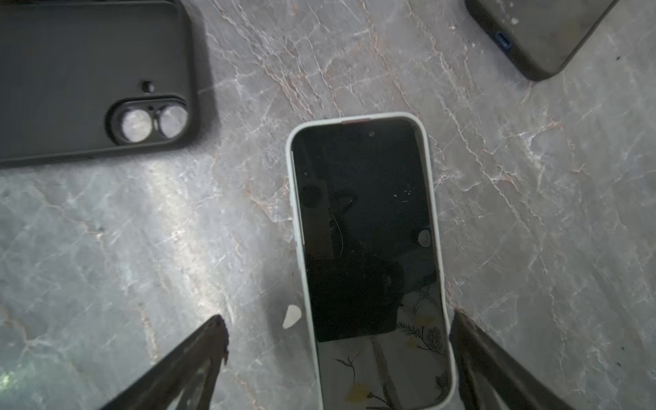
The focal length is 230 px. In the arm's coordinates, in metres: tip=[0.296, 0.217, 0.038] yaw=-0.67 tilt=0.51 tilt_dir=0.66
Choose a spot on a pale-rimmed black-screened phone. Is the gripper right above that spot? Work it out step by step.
Pale-rimmed black-screened phone: pixel (366, 231)
Spot straight below the gripper: (326, 299)
Offset right in the image ≈ 0.022 m
Offset up in the image ≈ 0.034 m
Image right, in the arm's axes = (cos(yaw), sin(yaw)) = (cos(-0.67), sin(-0.67)) = (0.784, -0.621)
Image up, in the arm's axes = (-sin(yaw), cos(yaw)) = (0.621, 0.784)
Move = offset right · image right + offset up · image up = 0.022 · (0.784, -0.621) + 0.034 · (0.621, 0.784) = (0.038, 0.013) m
Target = tip + move = (0.296, 0.217) + (0.038, 0.013) = (0.334, 0.230) m
Length of the move = √(0.038² + 0.013²) = 0.040 m
Lined up (within 0.02 m)? 0.040 ≥ 0.02, so no
